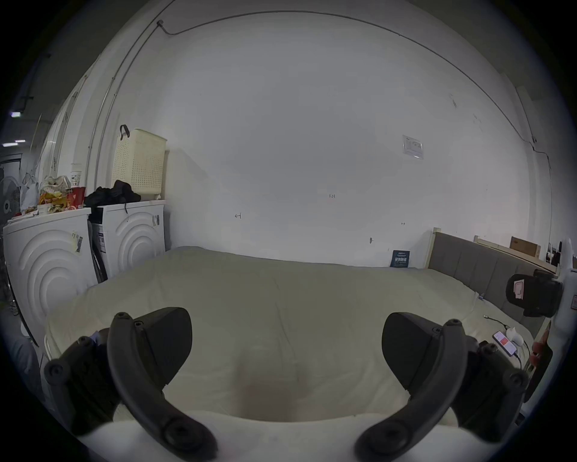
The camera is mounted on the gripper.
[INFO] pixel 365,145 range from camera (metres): 1.05
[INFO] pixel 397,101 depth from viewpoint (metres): 0.95
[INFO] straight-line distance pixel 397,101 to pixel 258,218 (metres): 1.51
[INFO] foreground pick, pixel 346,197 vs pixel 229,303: pixel 229,303
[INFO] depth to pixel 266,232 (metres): 1.18
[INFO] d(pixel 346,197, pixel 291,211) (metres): 0.40
